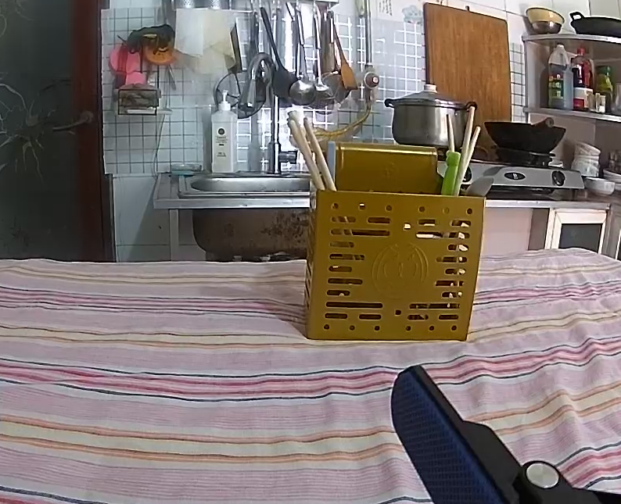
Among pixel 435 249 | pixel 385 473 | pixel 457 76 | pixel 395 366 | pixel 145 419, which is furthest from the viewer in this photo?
pixel 457 76

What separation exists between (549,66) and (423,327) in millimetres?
1919

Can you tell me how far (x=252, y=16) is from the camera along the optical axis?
1.504 meters

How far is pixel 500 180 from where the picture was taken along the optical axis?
1408mm

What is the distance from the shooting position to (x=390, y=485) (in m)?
0.238

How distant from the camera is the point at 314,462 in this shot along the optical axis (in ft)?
0.837

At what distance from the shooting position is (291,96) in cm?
153.4

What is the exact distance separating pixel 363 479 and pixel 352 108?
1614mm

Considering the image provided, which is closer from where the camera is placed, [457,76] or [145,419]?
[145,419]

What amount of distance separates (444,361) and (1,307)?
1.327ft

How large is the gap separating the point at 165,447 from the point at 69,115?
5.122 feet

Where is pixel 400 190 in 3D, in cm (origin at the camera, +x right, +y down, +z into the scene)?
(9.0, -5.9, 46.9)

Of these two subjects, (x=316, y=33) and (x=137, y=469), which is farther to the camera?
(x=316, y=33)

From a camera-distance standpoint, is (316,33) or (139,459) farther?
(316,33)

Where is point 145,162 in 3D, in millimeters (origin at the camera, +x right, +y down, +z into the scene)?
(-566, -312, 1585)

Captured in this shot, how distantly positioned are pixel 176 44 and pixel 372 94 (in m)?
0.731

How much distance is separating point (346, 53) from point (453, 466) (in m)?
1.765

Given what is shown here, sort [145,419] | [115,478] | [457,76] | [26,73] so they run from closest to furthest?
[115,478]
[145,419]
[26,73]
[457,76]

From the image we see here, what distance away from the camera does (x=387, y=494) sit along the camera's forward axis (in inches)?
9.11

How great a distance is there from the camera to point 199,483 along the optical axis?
0.746 ft

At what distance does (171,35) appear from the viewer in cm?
139.9

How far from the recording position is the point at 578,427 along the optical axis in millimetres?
282

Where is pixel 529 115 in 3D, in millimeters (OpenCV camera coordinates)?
(1026, -592, 1985)
